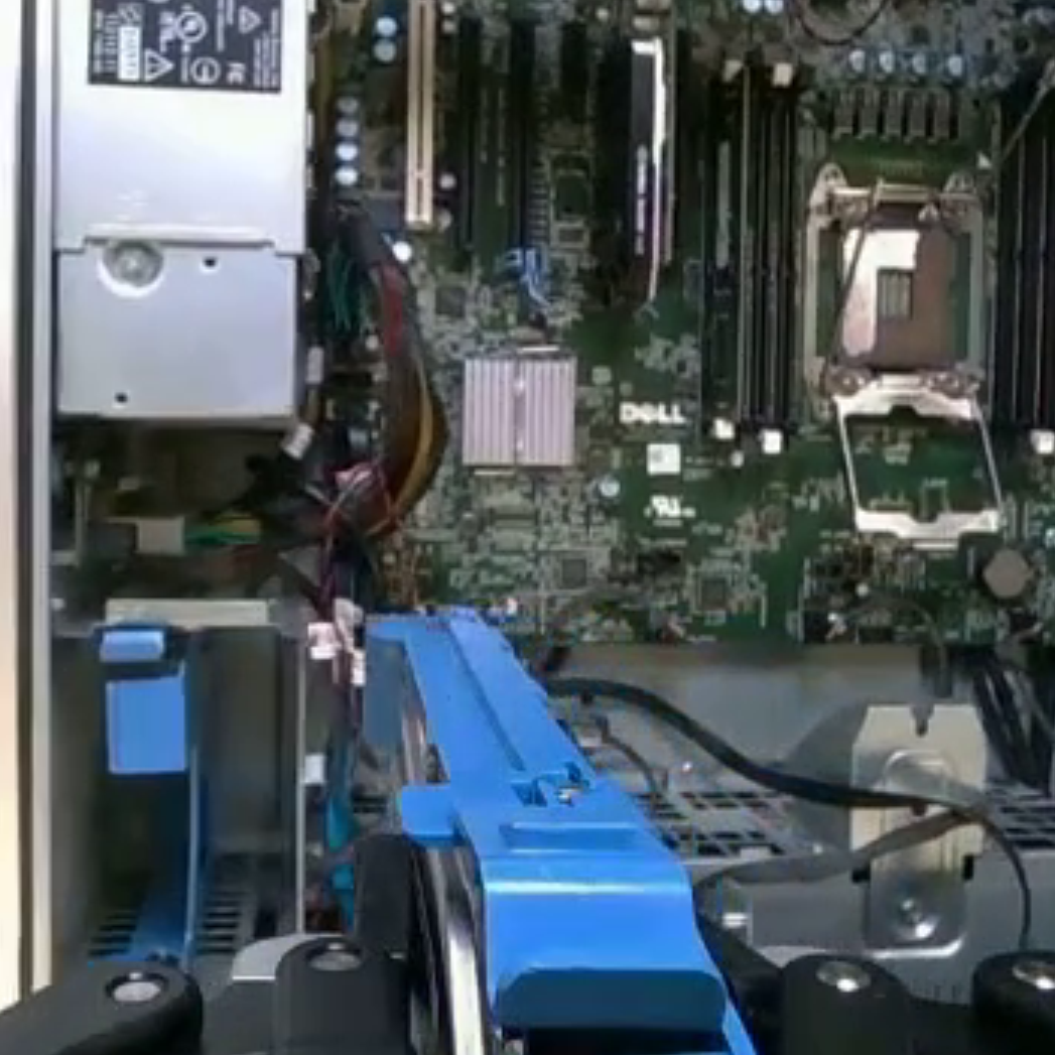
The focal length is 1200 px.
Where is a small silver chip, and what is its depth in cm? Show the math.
Location: (518, 397)
Endpoints: (519, 355), (519, 467)
Span in pixels = 467 - 355 = 112 px
True span ~ 4.4 cm
Depth = focal length * true span / span in pixels = 1200 * 4.4 / 112 = 47.1 cm
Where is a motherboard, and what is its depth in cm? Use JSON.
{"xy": [742, 228], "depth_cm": 47.9}
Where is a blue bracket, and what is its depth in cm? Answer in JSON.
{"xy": [594, 947], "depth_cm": 10.1}
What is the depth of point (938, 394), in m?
0.49
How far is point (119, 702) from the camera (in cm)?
32.9
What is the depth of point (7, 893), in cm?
49.1
